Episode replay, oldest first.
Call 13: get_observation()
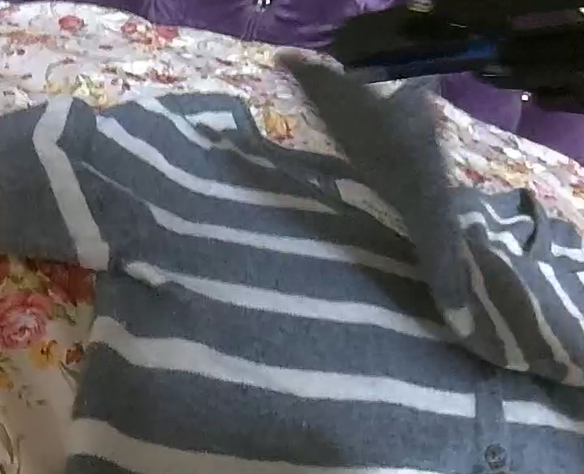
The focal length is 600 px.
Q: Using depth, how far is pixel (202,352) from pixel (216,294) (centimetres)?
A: 3.0 centimeters
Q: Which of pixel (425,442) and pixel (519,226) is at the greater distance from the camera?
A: pixel (519,226)
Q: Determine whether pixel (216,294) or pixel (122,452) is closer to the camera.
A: pixel (122,452)
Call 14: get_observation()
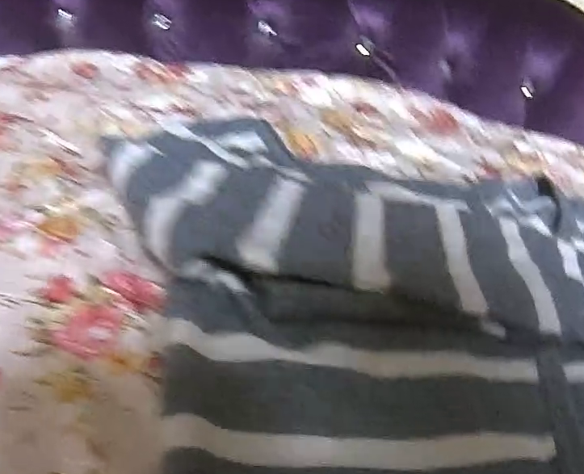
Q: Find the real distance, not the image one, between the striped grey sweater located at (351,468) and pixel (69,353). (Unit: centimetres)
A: 10.5 centimeters
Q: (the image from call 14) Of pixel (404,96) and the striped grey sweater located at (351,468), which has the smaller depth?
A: the striped grey sweater located at (351,468)
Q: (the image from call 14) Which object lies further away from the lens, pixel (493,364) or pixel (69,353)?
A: pixel (493,364)
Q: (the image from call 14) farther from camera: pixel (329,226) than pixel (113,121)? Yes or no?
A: no
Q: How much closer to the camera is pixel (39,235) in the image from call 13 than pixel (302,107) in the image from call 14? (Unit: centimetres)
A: 28.6 centimeters
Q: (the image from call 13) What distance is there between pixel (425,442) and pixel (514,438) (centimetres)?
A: 4.5 centimeters
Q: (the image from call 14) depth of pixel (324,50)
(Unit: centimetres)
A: 55.6 centimeters
